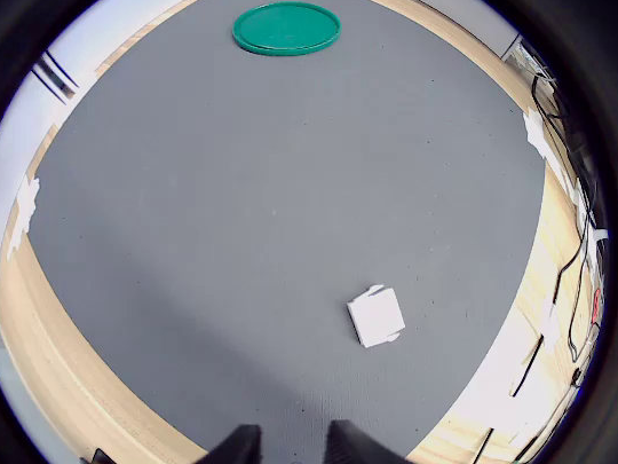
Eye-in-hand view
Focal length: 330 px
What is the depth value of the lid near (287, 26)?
approximately 7.7 inches
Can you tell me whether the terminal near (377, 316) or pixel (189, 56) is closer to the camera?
the terminal near (377, 316)
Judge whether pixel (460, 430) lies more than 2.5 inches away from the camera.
yes
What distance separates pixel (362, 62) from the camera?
approximately 7.7 inches
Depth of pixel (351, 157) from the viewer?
approximately 7.1 inches
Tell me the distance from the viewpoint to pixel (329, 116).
approximately 7.3 inches
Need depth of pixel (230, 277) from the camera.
approximately 6.6 inches
